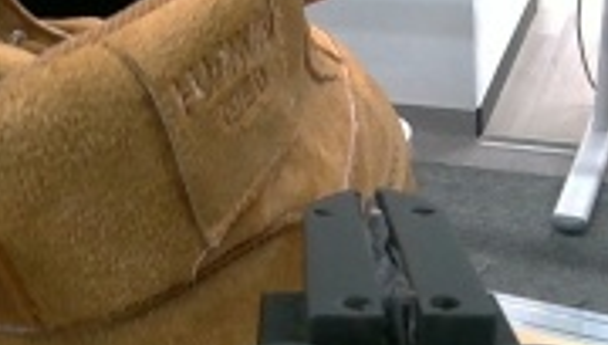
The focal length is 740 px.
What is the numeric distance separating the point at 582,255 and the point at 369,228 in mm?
1405

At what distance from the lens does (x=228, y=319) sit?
0.134 meters

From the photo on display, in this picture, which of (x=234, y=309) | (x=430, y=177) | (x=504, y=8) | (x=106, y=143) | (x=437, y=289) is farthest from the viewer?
(x=504, y=8)

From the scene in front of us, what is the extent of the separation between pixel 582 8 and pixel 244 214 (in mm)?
2287

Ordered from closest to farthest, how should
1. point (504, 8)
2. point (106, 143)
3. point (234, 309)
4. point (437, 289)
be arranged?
1. point (437, 289)
2. point (106, 143)
3. point (234, 309)
4. point (504, 8)

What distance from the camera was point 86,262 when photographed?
115 mm

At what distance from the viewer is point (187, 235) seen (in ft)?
0.406

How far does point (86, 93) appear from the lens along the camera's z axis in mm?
106

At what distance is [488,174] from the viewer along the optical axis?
5.439 ft

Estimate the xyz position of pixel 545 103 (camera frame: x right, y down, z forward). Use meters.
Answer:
(0.607, -0.173, 1.856)

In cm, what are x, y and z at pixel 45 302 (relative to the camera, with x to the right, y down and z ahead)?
(-4.1, 2.1, 11.6)

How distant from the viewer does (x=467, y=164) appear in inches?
67.00

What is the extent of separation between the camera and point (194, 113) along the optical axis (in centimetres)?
11.8

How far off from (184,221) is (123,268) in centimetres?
1.2

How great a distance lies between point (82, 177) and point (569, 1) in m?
2.402

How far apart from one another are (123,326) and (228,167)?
32 millimetres

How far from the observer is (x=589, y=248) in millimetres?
1413

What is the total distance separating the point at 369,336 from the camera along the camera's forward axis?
7.8cm

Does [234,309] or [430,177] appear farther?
[430,177]

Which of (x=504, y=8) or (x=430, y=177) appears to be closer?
(x=430, y=177)

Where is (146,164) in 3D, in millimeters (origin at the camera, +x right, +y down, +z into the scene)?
(-24, -1, 114)
